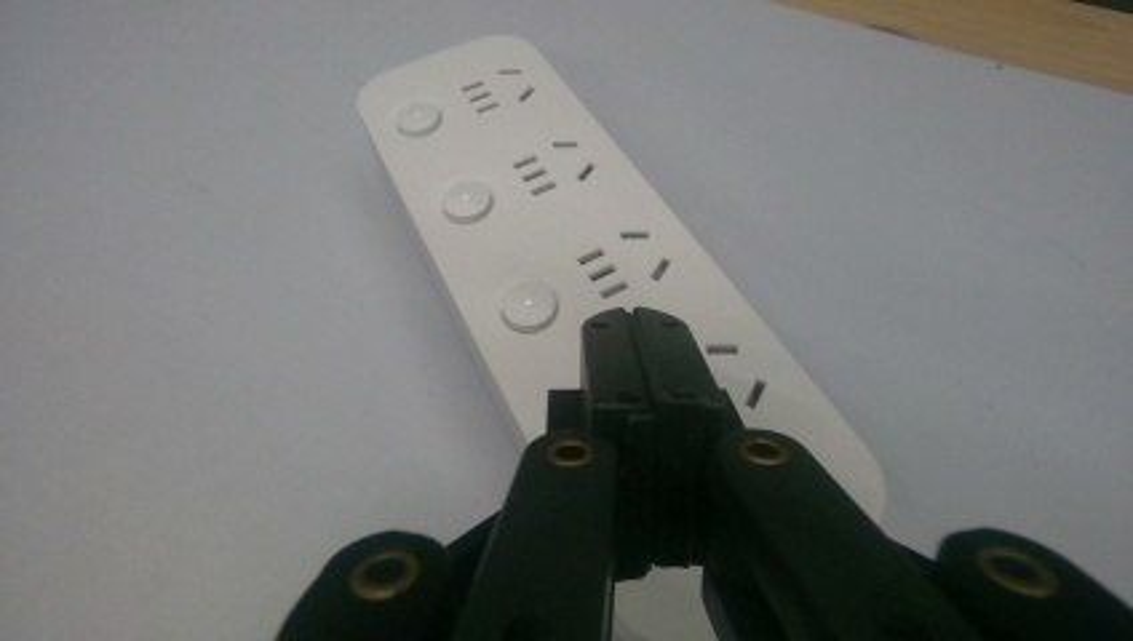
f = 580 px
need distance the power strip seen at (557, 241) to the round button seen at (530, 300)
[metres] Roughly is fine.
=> about 0.02 meters
